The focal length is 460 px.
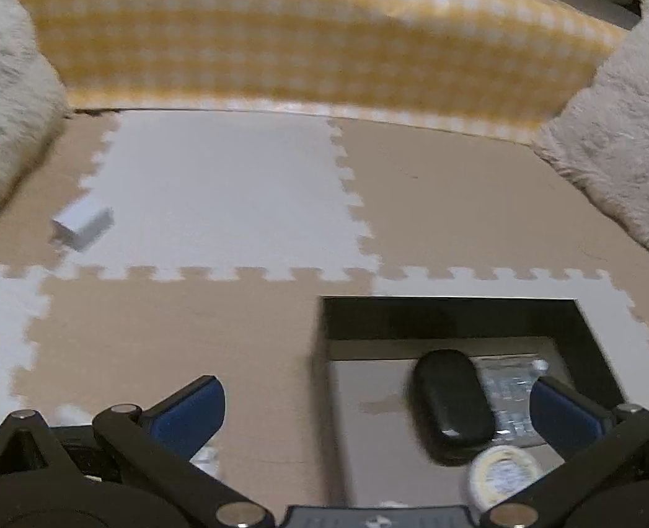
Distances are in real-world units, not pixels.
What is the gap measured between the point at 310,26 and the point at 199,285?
1.091 ft

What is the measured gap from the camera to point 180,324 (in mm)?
337

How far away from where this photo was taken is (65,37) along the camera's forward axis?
46.1cm

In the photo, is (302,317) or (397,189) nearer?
(302,317)

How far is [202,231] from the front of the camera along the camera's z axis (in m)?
0.412

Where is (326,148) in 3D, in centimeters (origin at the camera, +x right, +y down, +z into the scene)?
(0.1, -13.9, 54.8)

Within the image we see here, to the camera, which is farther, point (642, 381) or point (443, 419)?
point (642, 381)

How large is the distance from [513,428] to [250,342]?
20.3 centimetres

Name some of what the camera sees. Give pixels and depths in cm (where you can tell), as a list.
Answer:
- white adapter [83, 229]: 36.4 cm
- black oval case [452, 406]: 28.0 cm
- foam mat [191, 316]: 34.3 cm
- round white tape measure [503, 478]: 25.7 cm
- black box [450, 313]: 31.1 cm
- clear plastic case [509, 397]

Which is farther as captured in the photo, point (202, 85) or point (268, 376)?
point (202, 85)

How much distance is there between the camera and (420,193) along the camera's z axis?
20.05 inches

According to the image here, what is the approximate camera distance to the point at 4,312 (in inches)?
12.23

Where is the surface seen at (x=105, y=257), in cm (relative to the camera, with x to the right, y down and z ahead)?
(-19.2, -0.6, 37.2)

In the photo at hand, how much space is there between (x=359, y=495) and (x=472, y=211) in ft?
1.140

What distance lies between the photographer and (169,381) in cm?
30.2

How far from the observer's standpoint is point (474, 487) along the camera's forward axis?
253mm

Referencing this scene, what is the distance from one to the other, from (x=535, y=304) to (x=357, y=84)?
392 millimetres

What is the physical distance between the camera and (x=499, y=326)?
328mm
